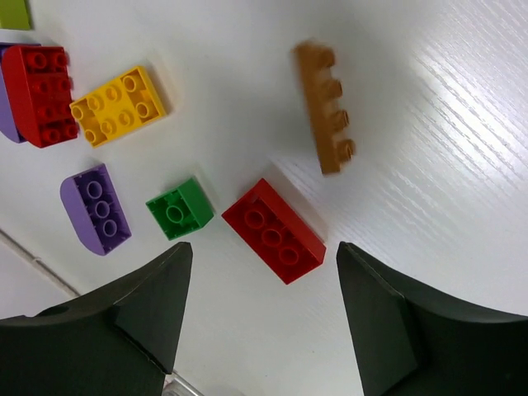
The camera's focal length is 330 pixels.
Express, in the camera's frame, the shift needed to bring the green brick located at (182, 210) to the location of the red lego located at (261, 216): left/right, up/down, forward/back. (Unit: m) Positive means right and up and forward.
0.053, -0.003, -0.008

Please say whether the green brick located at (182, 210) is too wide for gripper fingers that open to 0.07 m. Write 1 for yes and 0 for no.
0

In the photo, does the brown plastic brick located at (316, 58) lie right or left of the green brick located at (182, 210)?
right

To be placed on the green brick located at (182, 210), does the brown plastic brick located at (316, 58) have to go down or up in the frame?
down

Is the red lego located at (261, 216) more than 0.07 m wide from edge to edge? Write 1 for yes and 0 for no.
0

